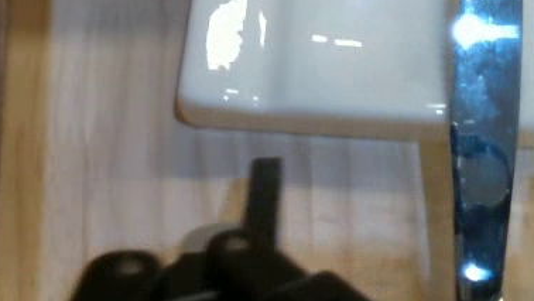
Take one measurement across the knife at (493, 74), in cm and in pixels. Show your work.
Actual span ≈ 1.7 cm
Edge pixels: (452, 73), (520, 76)
Span in pixels = √((520 − 452)² + (76 − 73)²) = 68 px
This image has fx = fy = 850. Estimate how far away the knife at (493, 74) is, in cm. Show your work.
Depth = focal length × actual span / span in pixels = 850 × 1.7 / 68 = 21.2 cm
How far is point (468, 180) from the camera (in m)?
0.222
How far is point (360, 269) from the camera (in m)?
0.233
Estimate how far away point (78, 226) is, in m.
0.240
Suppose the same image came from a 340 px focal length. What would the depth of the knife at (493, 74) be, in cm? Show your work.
Depth = focal length × actual span / span in pixels = 340 × 1.7 / 68 = 8.5 cm
